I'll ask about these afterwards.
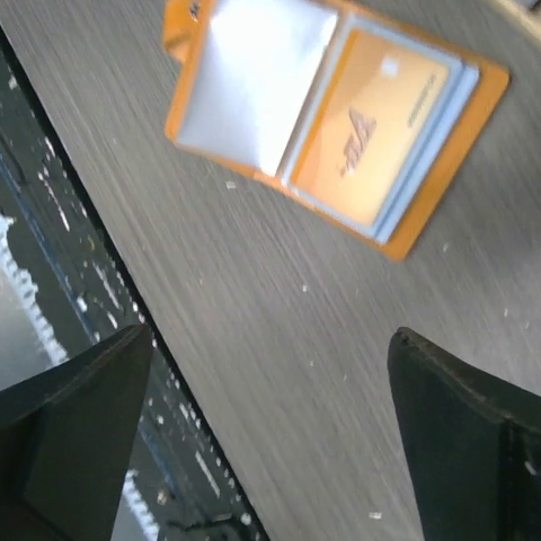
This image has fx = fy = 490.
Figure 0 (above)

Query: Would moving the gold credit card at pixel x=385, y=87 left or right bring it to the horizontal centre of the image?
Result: left
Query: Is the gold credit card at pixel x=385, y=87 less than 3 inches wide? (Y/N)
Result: Y
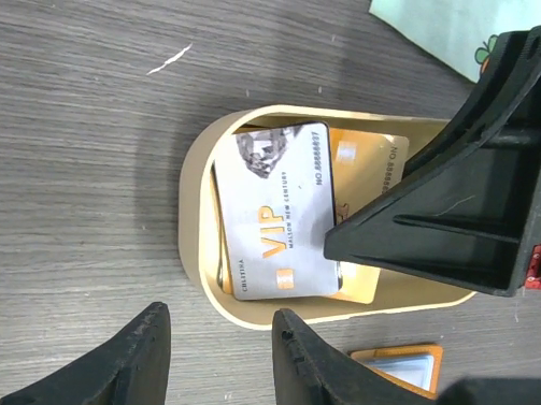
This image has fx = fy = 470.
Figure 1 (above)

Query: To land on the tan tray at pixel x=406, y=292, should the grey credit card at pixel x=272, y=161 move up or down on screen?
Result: down
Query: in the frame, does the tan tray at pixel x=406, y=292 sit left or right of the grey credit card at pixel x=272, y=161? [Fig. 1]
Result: right
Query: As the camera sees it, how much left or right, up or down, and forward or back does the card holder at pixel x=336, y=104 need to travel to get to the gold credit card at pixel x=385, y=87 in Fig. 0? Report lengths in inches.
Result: right 0.9 / up 0.1 / back 0.6
